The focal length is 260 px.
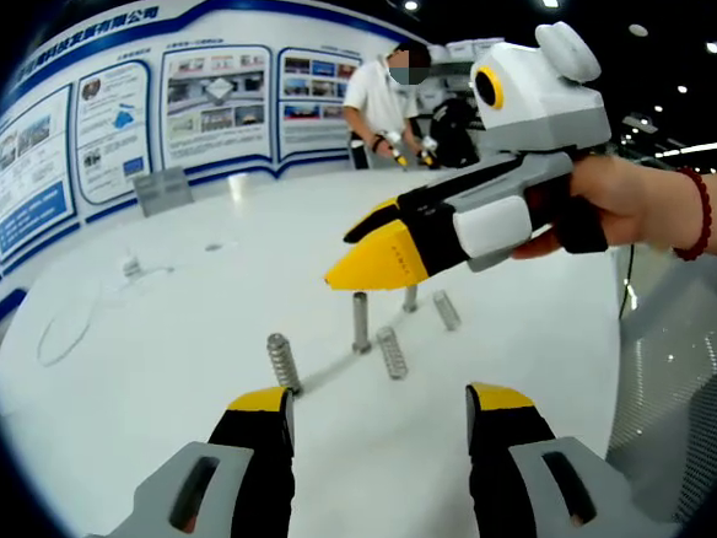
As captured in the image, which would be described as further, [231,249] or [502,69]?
[231,249]

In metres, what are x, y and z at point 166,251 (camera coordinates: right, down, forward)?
(-0.409, -0.036, 0.443)

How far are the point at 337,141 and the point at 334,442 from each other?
273.5cm

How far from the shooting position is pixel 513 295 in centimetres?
29.0

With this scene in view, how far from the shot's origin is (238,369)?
0.203 meters

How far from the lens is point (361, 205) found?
658 millimetres

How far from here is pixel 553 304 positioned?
266 mm

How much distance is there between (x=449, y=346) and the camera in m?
0.224

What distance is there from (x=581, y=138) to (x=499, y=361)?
0.191m

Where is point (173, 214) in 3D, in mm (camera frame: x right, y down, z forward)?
(-647, -186, 729)

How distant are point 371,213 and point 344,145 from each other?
268.7 centimetres

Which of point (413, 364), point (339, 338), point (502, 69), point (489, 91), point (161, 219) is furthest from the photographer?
point (161, 219)

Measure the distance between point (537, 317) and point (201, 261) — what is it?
507 millimetres

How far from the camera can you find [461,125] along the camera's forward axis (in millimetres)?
1983

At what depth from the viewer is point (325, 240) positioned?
45.8 cm

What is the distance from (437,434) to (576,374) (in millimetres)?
151

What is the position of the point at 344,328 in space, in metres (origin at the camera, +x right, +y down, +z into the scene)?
(-0.014, 0.059, 0.254)

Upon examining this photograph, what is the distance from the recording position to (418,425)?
156mm

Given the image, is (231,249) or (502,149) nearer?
(502,149)

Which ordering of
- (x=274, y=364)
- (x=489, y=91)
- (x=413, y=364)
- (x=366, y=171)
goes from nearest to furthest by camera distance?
1. (x=489, y=91)
2. (x=274, y=364)
3. (x=413, y=364)
4. (x=366, y=171)

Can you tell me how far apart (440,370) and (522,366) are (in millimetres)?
79

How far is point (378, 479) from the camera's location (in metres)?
0.121

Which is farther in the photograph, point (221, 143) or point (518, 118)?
point (221, 143)
